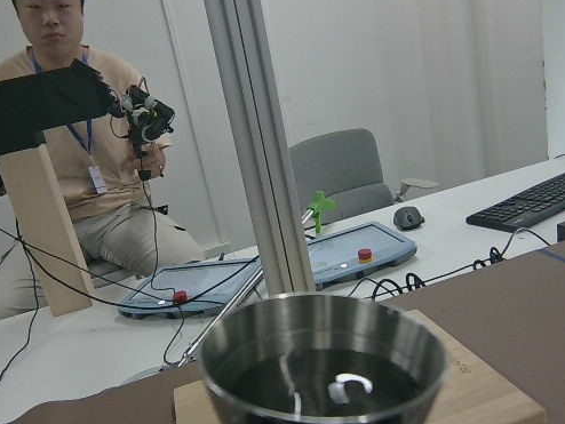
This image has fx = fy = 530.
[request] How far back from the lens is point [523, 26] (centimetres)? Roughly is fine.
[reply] It's roughly 228cm from the lens.
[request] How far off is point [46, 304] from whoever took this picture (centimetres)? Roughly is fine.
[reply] About 141cm.
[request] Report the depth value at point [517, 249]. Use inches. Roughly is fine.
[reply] Its depth is about 43in.
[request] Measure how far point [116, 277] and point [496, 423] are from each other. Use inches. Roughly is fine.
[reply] I get 52in.
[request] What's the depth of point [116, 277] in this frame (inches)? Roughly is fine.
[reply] It's 63in away.
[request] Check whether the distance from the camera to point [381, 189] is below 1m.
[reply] no
